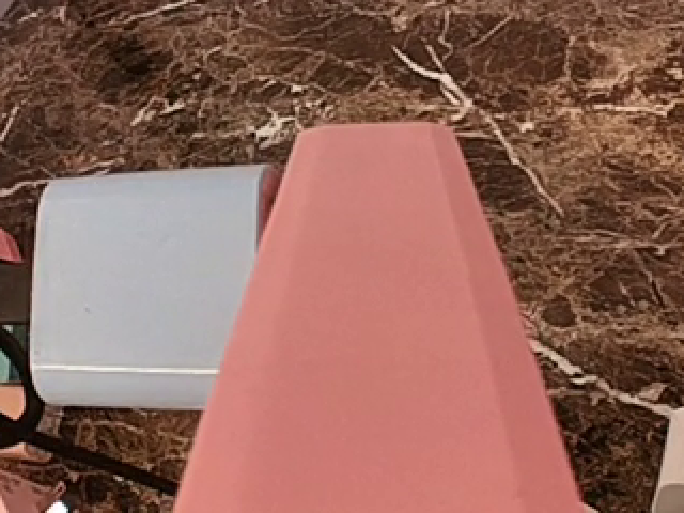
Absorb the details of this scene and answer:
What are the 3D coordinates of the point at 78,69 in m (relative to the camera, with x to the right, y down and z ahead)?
(-0.222, -0.157, 0.576)

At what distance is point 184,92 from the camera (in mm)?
509

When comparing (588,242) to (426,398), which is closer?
(426,398)

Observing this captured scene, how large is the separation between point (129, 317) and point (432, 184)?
0.175 ft

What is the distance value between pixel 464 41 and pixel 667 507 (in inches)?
12.12

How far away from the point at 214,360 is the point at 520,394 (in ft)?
0.207

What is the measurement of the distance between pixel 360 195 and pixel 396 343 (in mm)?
36

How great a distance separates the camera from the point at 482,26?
0.449 metres

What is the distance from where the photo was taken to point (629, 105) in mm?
385

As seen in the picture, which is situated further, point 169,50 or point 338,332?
point 169,50

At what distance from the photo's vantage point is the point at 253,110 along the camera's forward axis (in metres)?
0.476

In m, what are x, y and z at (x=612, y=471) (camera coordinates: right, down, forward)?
(0.117, 0.093, 0.294)

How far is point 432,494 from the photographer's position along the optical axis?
1.98 inches

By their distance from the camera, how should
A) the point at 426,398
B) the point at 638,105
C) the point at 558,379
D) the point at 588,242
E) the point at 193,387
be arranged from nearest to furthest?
the point at 426,398 < the point at 193,387 < the point at 558,379 < the point at 588,242 < the point at 638,105

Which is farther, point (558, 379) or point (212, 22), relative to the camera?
point (212, 22)

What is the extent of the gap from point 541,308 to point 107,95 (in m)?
0.373

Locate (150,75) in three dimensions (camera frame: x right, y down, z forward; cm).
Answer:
(-14.6, -13.7, 53.4)

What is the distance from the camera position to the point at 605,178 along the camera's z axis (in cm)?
36.7

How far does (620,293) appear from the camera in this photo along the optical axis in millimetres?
333

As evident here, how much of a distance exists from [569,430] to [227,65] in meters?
0.345

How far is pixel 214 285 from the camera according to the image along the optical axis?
0.378ft

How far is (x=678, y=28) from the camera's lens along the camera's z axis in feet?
1.314

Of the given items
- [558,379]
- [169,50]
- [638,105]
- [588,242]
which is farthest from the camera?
[169,50]
